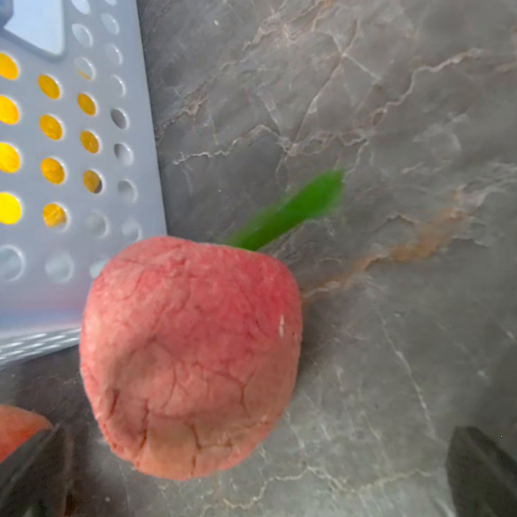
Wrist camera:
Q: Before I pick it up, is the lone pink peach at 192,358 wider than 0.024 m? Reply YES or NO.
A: YES
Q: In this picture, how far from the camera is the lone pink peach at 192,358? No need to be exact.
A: The lone pink peach at 192,358 appears at a camera distance of 4 in.
